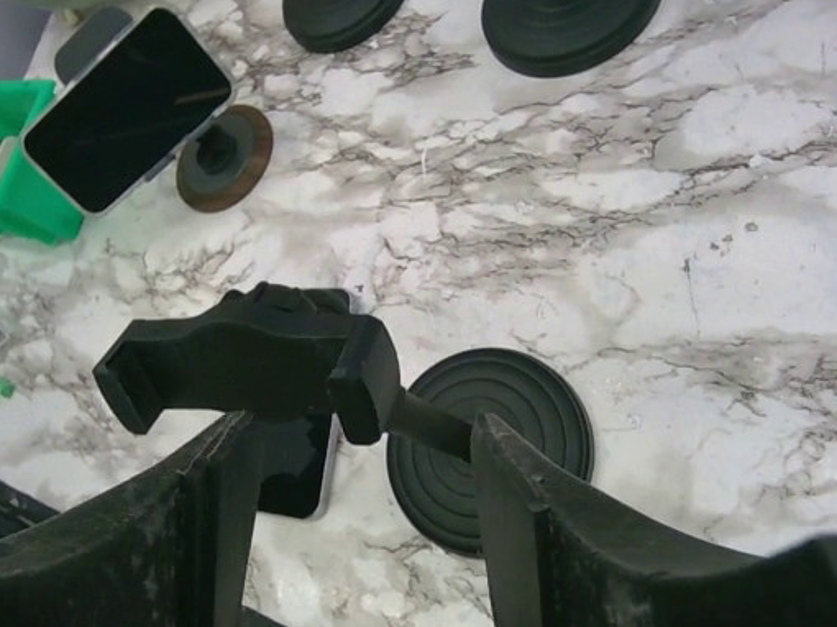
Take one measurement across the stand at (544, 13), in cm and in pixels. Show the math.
True size ≈ 10.7 cm
Edge pixels: (483, 13), (654, 13)
Size in the image = 654 - 483 = 171 px
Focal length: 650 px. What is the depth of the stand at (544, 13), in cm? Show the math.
Depth = focal length * true size / size in the image = 650 * 10.7 / 171 = 40.7 cm
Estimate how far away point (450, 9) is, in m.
0.452
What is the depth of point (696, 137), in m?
0.347
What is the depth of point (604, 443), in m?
0.325
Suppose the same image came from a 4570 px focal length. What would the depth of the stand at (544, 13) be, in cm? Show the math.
Depth = focal length * true size / size in the image = 4570 * 10.7 / 171 = 286.0 cm
